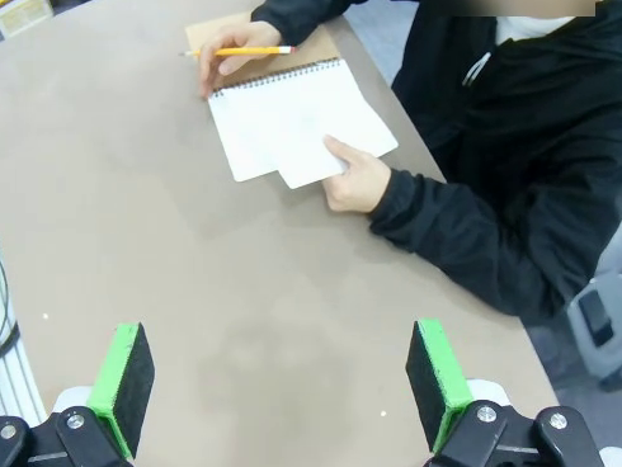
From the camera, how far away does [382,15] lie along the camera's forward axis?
180.7cm

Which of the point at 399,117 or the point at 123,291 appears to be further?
the point at 399,117

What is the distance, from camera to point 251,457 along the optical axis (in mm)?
478

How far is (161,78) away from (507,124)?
1.573ft

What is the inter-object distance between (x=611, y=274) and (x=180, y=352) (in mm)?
1183

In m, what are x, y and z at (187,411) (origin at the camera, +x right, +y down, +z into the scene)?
(-0.141, 0.203, 0.487)

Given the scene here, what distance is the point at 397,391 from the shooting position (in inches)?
20.32

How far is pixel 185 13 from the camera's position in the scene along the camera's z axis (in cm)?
65.5

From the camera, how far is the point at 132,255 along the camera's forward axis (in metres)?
0.54

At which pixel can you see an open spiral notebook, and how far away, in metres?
(274, 118), 0.608 metres

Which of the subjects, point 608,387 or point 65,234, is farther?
point 608,387

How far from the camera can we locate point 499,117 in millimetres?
556

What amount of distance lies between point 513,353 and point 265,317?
0.32m

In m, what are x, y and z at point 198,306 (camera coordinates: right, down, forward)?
(-0.132, 0.086, 0.525)

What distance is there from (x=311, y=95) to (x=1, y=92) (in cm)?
48.9

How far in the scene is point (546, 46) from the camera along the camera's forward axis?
455 millimetres

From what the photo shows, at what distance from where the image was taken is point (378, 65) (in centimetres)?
172.8

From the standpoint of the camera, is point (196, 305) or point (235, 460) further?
point (196, 305)
